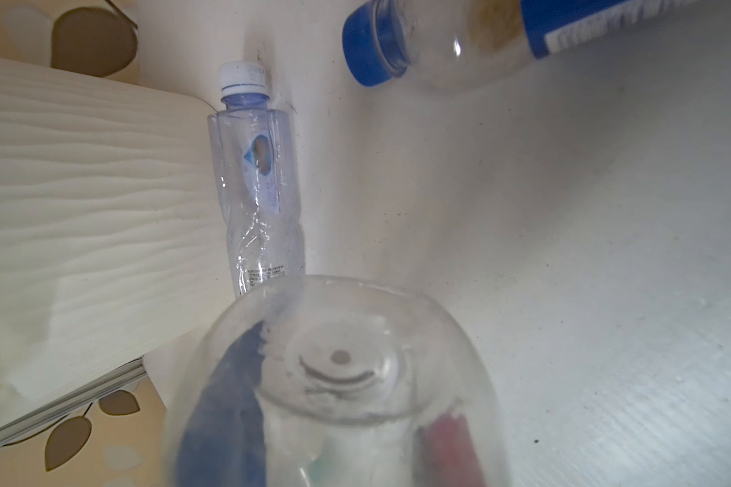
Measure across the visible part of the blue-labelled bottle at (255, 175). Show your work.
True span ≈ 5.7 cm
Opposite edges: (216, 181), (295, 170)
Span in the image = √((295 - 216)² + (181 - 170)²) = 80 px
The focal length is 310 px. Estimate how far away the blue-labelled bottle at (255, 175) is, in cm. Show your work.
Distance from the camera = focal length · true span / span in the image = 310 · 5.7 / 80 = 22.1 cm
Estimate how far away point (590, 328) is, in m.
0.139
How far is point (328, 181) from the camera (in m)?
0.219
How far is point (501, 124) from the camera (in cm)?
14.1
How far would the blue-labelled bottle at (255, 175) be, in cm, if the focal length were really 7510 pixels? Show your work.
Distance from the camera = focal length · true span / span in the image = 7510 · 5.7 / 80 = 535.1 cm
